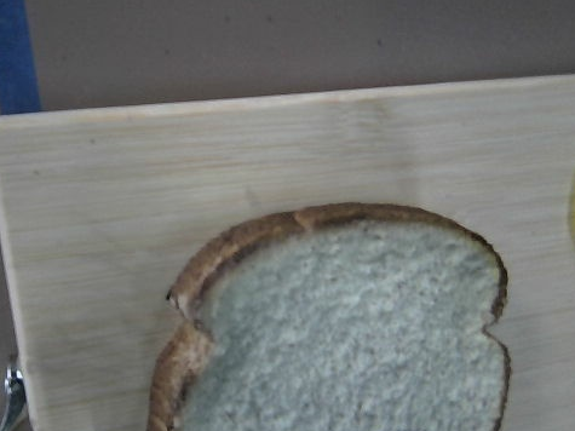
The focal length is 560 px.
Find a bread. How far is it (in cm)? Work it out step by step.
Pixel: (331, 335)
Opposite edges: (155, 372), (507, 372)
Size in pixels = 507 − 155 = 352 px
Real size ≈ 10.2 cm
Distance from the camera = focal length × real size ÷ size in pixels = 560 × 10.2 ÷ 352 = 16.2 cm
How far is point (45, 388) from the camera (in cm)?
14.4
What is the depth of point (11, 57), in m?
0.137
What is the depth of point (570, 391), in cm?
19.3
